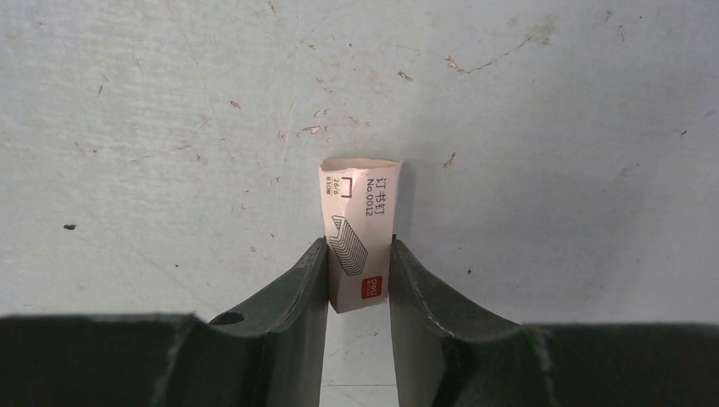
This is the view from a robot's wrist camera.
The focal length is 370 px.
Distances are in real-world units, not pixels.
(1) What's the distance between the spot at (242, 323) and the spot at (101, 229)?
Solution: Approximately 0.115 metres.
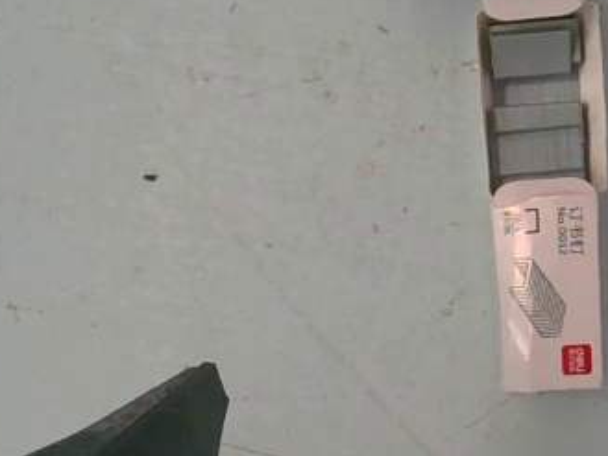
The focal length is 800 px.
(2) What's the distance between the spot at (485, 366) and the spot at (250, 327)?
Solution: Approximately 0.074 metres.
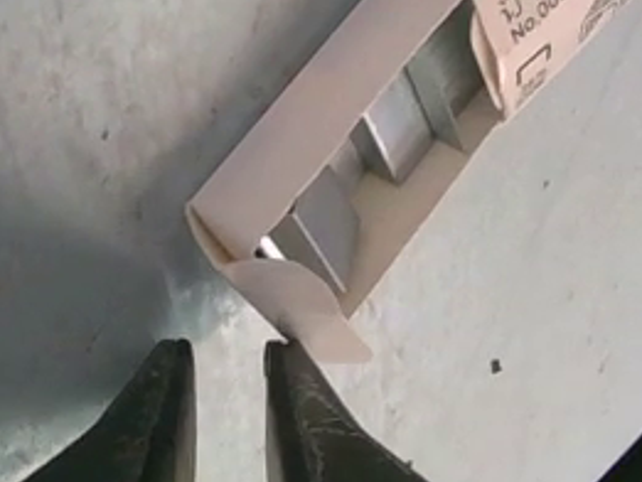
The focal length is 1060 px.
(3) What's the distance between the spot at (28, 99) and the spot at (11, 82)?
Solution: Approximately 0.003 metres.
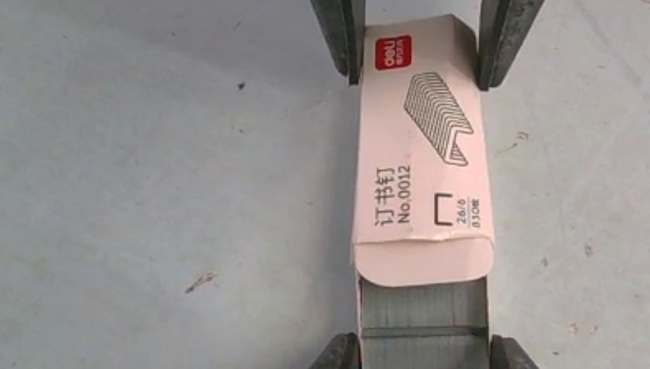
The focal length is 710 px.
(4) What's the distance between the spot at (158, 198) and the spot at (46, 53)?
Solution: Approximately 0.055 metres.
